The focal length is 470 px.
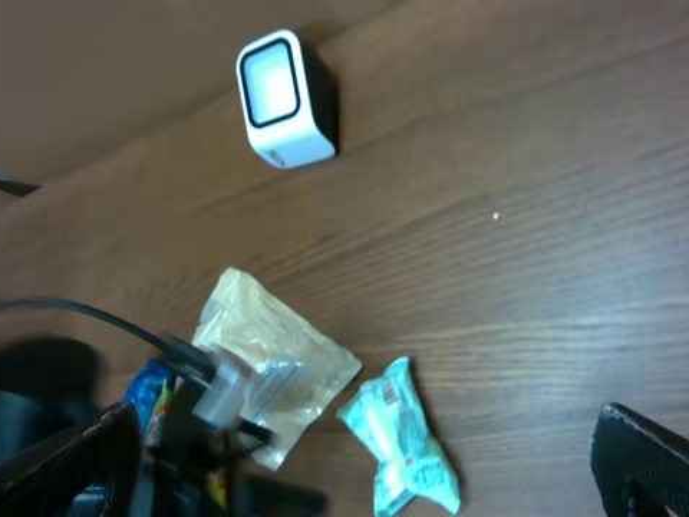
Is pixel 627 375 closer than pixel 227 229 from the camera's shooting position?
Yes

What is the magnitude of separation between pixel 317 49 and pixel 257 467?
49.0 cm

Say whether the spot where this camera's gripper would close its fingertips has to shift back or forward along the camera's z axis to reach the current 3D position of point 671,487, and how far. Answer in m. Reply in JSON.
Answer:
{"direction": "back", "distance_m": 0.026}

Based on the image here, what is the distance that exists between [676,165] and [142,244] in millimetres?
655

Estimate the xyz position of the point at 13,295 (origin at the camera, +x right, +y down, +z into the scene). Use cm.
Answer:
(-61.5, 6.8, 88.7)

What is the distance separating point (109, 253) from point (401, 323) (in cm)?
51.9

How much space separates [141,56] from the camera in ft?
2.02

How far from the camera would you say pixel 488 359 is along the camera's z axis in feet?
1.28

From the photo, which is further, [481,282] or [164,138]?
[164,138]

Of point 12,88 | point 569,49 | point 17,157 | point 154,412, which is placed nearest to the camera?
point 569,49

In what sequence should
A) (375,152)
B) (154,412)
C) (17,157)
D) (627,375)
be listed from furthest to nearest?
(17,157) > (154,412) > (375,152) > (627,375)

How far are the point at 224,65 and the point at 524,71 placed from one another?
1.308 ft

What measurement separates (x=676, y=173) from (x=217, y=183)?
20.25 inches

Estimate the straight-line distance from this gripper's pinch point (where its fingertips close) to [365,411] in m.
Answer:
0.34

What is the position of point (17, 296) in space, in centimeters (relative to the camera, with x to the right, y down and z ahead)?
(-60.1, 7.0, 87.8)

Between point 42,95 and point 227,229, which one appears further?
point 42,95

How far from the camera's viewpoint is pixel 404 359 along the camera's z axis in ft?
1.38

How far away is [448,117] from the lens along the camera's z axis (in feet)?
1.50

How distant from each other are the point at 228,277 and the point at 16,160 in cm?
59.8

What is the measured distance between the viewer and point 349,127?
0.52m

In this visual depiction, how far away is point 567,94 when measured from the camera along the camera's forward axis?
15.62 inches

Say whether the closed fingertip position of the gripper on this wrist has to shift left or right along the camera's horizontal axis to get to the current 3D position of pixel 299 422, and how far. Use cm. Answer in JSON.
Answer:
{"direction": "left", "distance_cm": 4.7}

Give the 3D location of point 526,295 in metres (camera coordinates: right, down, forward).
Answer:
(0.152, 0.031, 0.382)

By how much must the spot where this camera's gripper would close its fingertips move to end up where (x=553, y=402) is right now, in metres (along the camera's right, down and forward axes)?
(0.159, 0.078, 0.260)

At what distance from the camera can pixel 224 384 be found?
1.022 ft

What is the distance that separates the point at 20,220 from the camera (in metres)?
0.94

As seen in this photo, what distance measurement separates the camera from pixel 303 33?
1.872 ft
